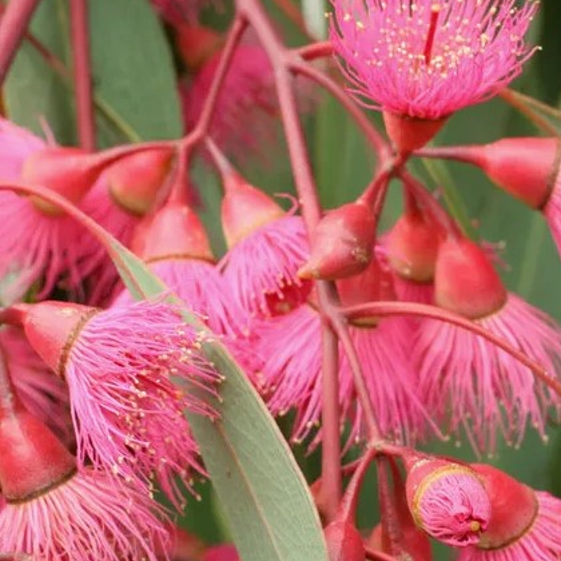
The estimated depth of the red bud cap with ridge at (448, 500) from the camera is 0.269 m.
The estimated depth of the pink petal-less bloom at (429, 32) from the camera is 0.289 m.
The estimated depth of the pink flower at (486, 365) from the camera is 0.310 m.
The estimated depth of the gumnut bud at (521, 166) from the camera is 0.313 m.
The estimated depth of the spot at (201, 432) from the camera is 0.282 m.
